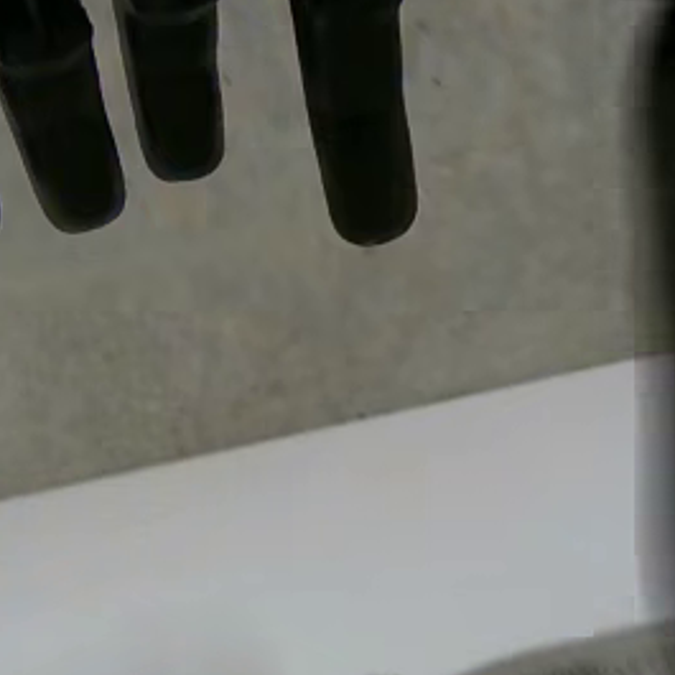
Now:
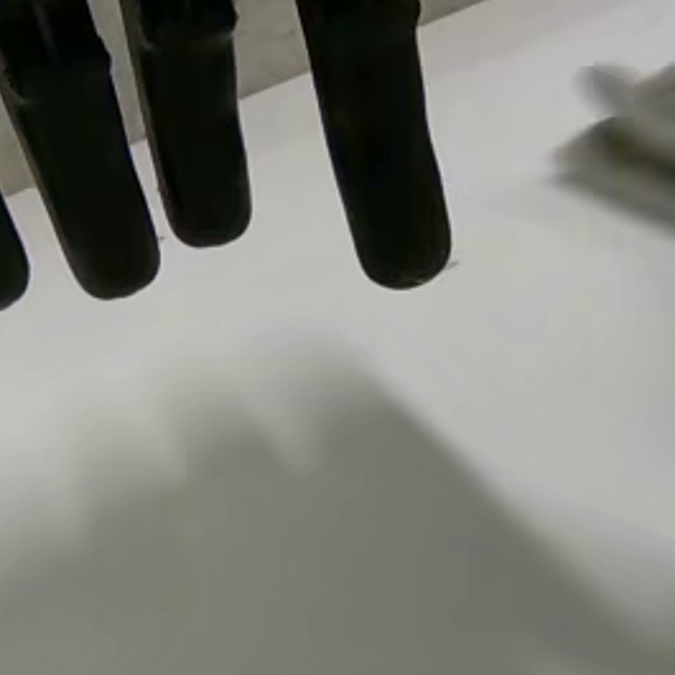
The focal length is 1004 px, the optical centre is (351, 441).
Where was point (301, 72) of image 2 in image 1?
[514, 383]
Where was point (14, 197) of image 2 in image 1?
[228, 453]
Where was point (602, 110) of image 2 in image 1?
out of view
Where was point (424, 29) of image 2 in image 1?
[637, 363]
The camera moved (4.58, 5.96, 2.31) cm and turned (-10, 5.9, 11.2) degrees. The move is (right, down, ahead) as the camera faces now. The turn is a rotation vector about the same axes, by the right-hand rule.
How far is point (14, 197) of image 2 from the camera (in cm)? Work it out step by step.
In image 1: (228, 453)
Lens distortion: small
Corrected for the turn = (228, 453) rotated by (10, -5.9, -11.2) degrees = (107, 311)
Disparity in y = 311 - 197 = 114 px
Pixels from centre = 311 - 441 = -130 px
Depth = (focal length × move down - pixels from centre × move ahead) / disparity = (1004 × 5.96 - (-130) × 2.31) / 114 = (5983.84 - (-300.3)) / 114 = 6284.14 / 114 = 55.1 cm
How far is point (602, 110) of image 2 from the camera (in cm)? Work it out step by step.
In image 1: out of view, so can't triangulate
Estimated depth ≈ 39.5 cm
